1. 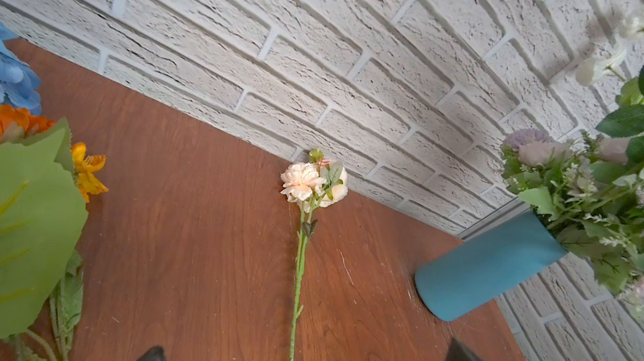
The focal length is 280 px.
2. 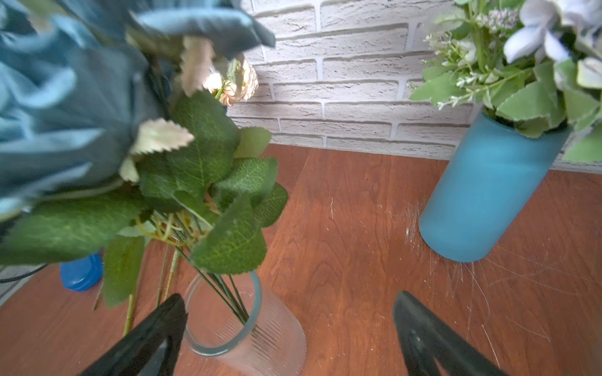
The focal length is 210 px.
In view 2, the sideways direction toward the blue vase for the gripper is right.
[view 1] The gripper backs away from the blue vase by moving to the left.
